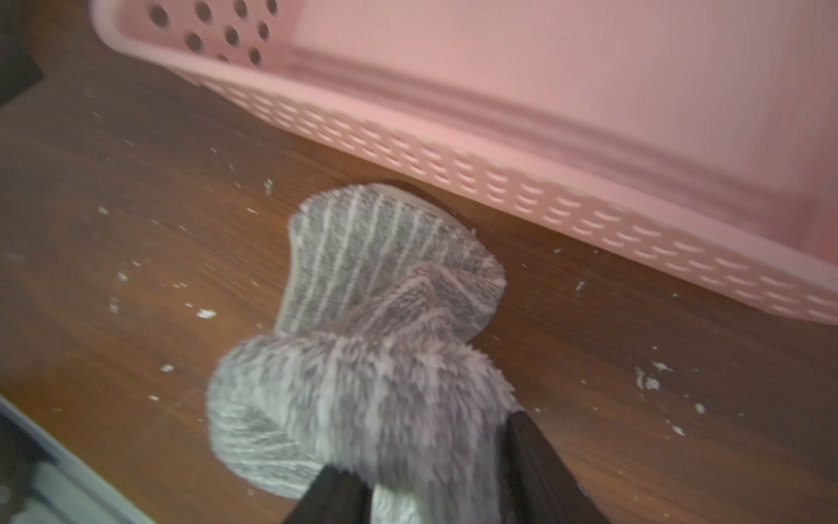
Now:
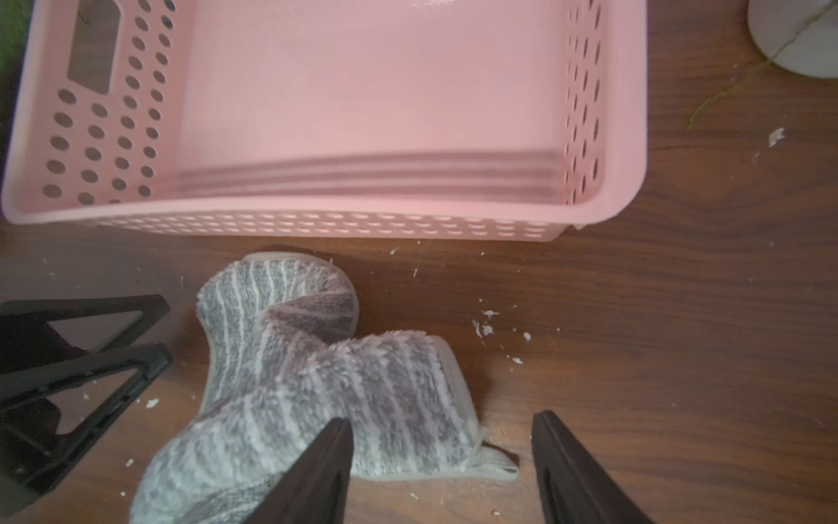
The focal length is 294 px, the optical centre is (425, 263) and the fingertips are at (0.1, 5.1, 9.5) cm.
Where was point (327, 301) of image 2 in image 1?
[484, 288]
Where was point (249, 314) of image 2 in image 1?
[353, 251]
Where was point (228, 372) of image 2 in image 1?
[308, 304]
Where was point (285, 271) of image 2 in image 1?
[419, 224]
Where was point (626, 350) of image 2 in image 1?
[818, 467]
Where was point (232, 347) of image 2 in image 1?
[320, 279]
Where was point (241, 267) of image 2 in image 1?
[366, 195]
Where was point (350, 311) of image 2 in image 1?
[495, 308]
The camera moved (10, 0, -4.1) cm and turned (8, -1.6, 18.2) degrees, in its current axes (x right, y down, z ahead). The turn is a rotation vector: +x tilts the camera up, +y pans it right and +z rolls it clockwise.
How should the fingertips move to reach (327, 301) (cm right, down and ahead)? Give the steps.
In image 1: (484, 288)
Lens distortion: small
With the camera's turn undone = (484, 288) rotated by (-8, 1.6, -18.2) degrees = (505, 308)
Shift in x = 505 − 327 = 178 px
Pixels from centre = 505 − 425 = 80 px
Depth = (focal length × move right − pixels from centre × move ahead) / shift = (294 × 10 − 80 × (-4.1)) / 178 = (2940 − (-328)) / 178 = 3268 / 178 = 18.4 cm
Right of the camera ≈ -6.2 cm
Down from the camera ≈ 2.2 cm
From the fingertips = (right, down, depth) − fingertips = (-6.2, 2.2, 18.4) − (0.1, 5.1, 9.5) = (-6.3, -2.9, 8.9) cm
Between the fingers? no
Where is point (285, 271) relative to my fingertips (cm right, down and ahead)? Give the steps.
In image 1: (419, 224)
Lens distortion: small
With the camera's turn undone = (419, 224) rotated by (-8, 1.6, -18.2) degrees = (422, 267)
Shift in x = 422 − 285 = 137 px
Pixels from centre = 422 − 425 = -3 px
Depth = (focal length × move right − pixels from centre × move ahead) / shift = (294 × 10 − (-3) × (-4.1)) / 137 = (2940 − 12.3) / 137 = 2927.7 / 137 = 21.4 cm
Right of the camera = (x − centre x) × depth / focal length = (285 − 425) × 21.4 / 294 = -10.2 cm
Down from the camera = (y − centre y) × depth / focal length = (271 − 263) × 21.4 / 294 = 0.6 cm
From the fingertips = (right, down, depth) − fingertips = (-10.2, 0.6, 21.4) − (0.1, 5.1, 9.5) = (-10.3, -4.5, 11.9) cm
Between the fingers? no
